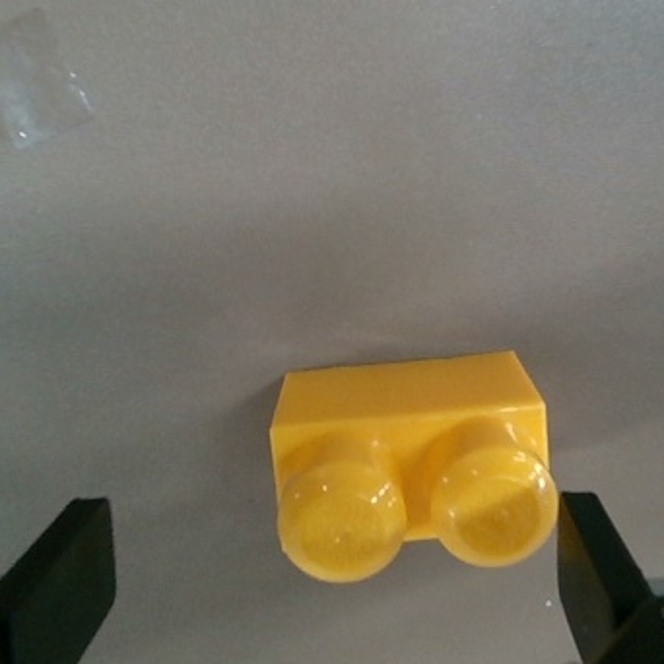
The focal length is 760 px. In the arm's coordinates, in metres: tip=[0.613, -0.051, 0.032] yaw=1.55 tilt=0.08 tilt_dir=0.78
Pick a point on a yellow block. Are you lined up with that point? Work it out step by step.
Yellow block: pixel (426, 449)
Spot straight below the gripper: (339, 510)
Offset right in the picture: about 0.020 m
Offset up in the picture: about 0.010 m
Picture right, in the arm's axes = (cos(yaw), sin(yaw)) = (cos(1.55), sin(1.55)) = (0.021, 1.000)
Picture up, in the arm's axes = (-sin(yaw), cos(yaw)) = (-1.000, 0.021)
Move = offset right * picture right + offset up * picture up = 0.020 * (0.021, 1.000) + 0.010 * (-1.000, 0.021) = (-0.010, 0.020) m
New position = tip + move = (0.613, -0.051) + (-0.010, 0.020) = (0.603, -0.031) m
Length of the move = sqrt((-0.010)^2 + 0.020^2) = 0.022 m
Lined up (within 0.02 m)? 0.022 >= 0.02, so no
